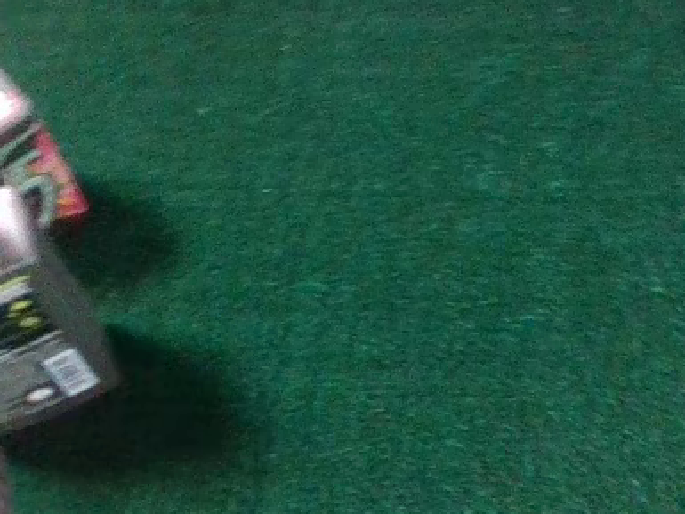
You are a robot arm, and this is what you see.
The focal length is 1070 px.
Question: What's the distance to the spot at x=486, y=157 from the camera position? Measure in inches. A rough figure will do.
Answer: Close to 19 inches.

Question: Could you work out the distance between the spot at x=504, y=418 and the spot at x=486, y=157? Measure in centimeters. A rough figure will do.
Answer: It's about 12 centimeters.

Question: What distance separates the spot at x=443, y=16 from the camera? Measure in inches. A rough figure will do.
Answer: The camera is 20 inches from the spot at x=443, y=16.

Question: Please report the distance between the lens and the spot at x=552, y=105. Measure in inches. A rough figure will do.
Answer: 19 inches, roughly.

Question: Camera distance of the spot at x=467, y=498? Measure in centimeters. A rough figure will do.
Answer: 40 centimeters, roughly.

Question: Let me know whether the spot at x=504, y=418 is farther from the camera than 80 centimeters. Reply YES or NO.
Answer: NO

